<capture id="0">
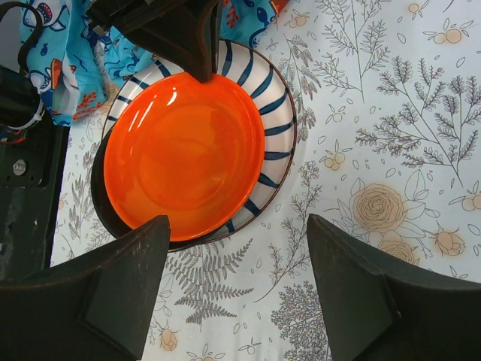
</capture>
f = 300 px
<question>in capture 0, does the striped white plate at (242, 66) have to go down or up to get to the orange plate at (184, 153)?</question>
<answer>down</answer>
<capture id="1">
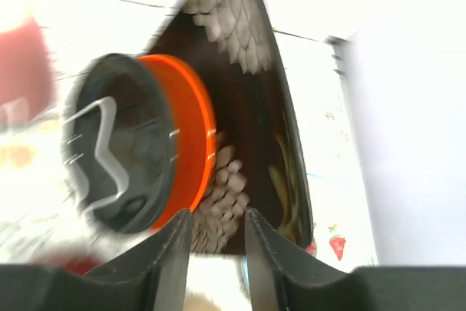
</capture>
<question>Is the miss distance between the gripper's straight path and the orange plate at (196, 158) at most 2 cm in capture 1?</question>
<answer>no</answer>
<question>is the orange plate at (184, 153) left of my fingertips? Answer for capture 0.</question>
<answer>yes</answer>
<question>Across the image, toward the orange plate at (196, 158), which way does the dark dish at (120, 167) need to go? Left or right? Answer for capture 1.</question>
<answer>right</answer>
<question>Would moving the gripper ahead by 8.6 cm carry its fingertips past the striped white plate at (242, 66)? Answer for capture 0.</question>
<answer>no</answer>
